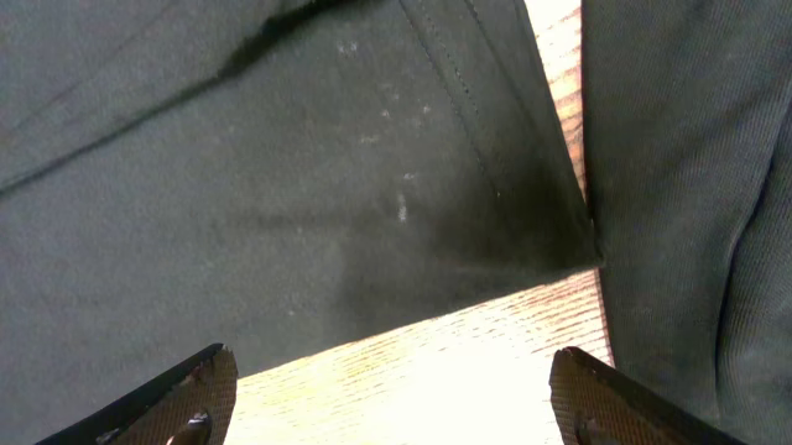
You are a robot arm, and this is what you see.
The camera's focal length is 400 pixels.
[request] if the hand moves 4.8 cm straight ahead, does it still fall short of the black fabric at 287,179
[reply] yes
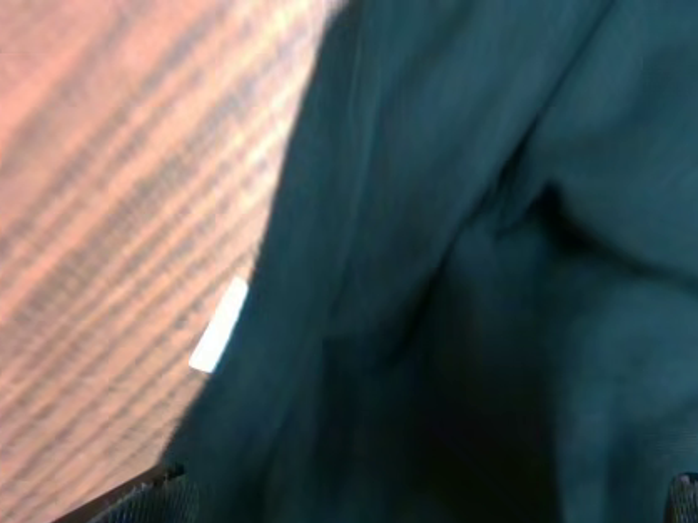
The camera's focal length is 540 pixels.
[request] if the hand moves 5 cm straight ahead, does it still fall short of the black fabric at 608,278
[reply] yes
